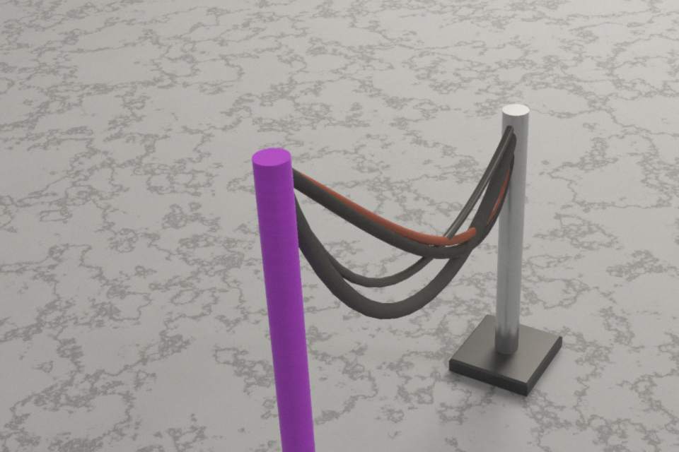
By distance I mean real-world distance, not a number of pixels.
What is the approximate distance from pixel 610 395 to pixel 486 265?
0.224 meters

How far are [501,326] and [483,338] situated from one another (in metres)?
0.039

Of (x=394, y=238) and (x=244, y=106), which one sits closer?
(x=394, y=238)

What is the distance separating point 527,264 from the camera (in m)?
1.080

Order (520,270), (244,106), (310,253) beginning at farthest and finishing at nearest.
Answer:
(244,106) → (520,270) → (310,253)

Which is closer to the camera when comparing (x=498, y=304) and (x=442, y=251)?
(x=442, y=251)

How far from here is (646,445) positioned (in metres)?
0.848

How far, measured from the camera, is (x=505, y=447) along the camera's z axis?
2.802ft

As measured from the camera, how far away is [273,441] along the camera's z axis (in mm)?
874

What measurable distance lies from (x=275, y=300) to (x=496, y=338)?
39.9 cm

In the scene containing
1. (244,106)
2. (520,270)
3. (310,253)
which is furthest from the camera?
(244,106)

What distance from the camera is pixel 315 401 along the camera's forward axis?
0.914m

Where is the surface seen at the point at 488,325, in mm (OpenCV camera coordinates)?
(136, 91, 971)

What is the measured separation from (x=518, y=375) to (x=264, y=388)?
0.728 feet

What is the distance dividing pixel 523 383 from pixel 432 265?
0.218 metres

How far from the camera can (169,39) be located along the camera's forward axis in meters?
1.685

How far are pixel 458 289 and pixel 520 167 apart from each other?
0.238 metres

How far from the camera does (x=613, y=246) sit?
1.102 metres

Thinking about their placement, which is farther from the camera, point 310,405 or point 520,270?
point 520,270

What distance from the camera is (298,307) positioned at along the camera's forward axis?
0.584m

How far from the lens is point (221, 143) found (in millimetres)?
1355

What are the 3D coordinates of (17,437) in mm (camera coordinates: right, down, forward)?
(-272, 179, 893)

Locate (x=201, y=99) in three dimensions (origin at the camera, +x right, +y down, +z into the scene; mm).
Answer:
(-193, -176, 1475)
